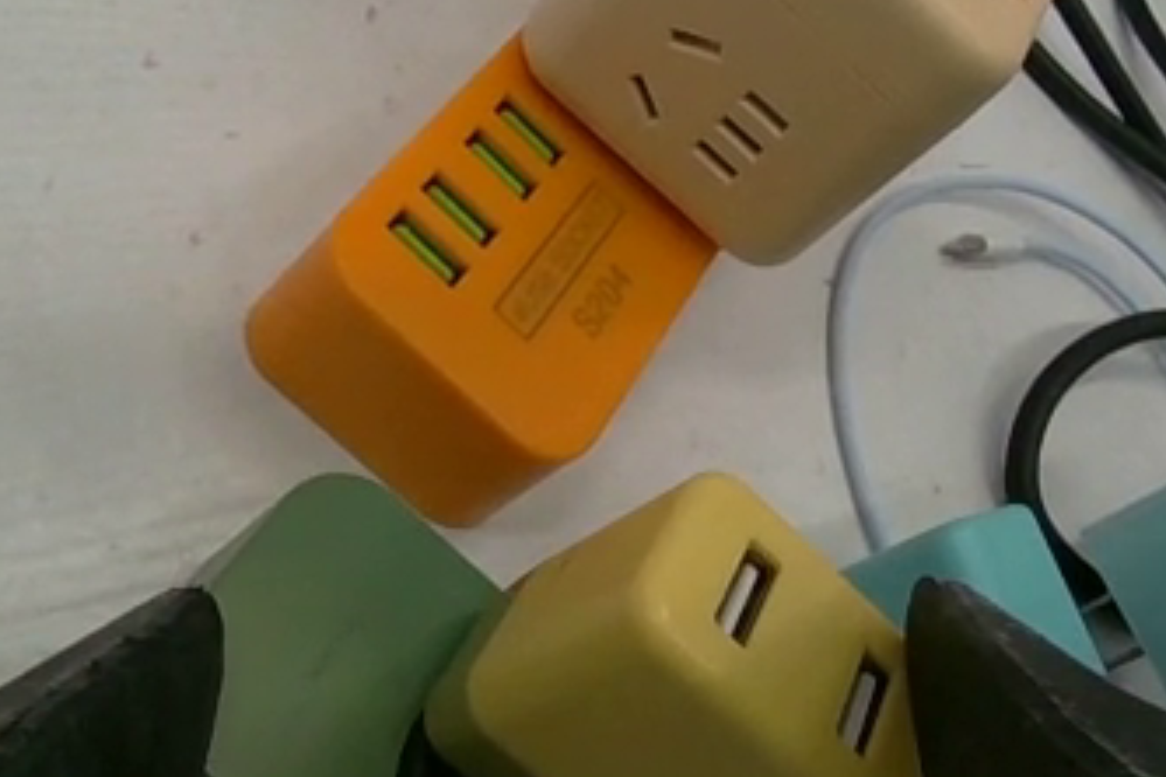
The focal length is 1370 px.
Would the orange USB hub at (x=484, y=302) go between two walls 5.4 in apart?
yes

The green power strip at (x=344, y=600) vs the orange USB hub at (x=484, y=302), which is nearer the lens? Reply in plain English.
Measured from the camera, the closer of the green power strip at (x=344, y=600) and the orange USB hub at (x=484, y=302) is the green power strip.

